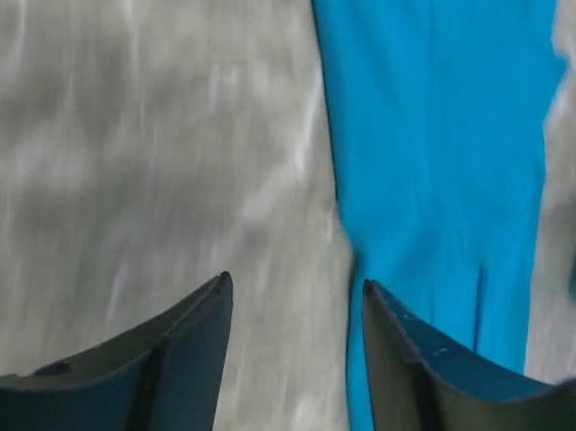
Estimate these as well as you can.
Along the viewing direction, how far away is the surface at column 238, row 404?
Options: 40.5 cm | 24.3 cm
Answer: 24.3 cm
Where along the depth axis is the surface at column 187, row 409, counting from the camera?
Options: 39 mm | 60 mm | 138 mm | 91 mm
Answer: 91 mm
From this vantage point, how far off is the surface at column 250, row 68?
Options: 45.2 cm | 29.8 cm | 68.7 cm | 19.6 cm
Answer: 19.6 cm
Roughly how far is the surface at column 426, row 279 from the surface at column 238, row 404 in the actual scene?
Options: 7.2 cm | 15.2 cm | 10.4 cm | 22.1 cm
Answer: 15.2 cm
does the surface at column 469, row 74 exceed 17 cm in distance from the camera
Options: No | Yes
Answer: Yes
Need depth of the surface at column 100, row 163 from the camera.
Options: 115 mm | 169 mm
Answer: 169 mm
